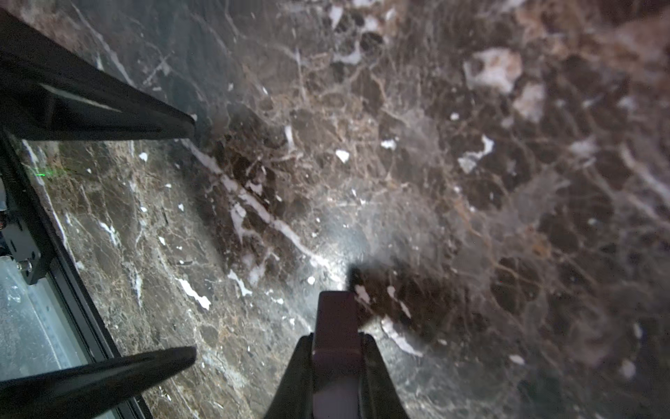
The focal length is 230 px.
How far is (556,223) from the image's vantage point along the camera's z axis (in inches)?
3.14

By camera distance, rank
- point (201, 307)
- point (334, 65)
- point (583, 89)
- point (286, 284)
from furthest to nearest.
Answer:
point (201, 307), point (286, 284), point (334, 65), point (583, 89)

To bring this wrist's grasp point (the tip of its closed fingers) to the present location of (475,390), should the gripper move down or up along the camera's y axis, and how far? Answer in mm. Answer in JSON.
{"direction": "down", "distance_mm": 17}

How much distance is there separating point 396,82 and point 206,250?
0.459ft

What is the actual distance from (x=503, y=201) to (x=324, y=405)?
0.302ft

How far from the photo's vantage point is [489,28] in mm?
80

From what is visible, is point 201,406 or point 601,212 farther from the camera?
point 201,406

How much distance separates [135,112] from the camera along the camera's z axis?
108 mm

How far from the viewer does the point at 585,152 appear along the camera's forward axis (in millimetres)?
75

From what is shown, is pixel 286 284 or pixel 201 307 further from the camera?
pixel 201 307

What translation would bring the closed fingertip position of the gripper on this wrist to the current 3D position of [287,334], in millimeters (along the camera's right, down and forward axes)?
(-26, 13, 38)

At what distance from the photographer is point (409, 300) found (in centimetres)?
10.3

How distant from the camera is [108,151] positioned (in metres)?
0.180

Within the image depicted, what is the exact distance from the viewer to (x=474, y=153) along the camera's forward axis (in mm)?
87

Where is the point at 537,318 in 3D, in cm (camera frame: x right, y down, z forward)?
(7.5, 3.5, 8.5)

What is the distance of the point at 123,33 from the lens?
15.5 centimetres

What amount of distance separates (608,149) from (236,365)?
201mm

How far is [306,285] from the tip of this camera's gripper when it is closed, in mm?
36

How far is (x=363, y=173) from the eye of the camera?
104mm

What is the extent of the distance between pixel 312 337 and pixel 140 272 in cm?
17.0

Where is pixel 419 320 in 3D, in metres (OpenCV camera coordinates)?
(0.039, 0.043, 0.102)

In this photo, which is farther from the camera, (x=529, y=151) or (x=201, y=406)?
(x=201, y=406)

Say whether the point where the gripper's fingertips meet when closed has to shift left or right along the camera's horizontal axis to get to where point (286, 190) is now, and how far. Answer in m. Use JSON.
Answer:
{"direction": "left", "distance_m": 0.024}

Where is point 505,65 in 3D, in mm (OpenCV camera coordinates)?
(59, -47, 80)

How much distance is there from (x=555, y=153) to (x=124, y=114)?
0.590 ft

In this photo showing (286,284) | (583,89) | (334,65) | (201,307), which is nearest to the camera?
(583,89)

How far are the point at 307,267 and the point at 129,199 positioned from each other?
155mm
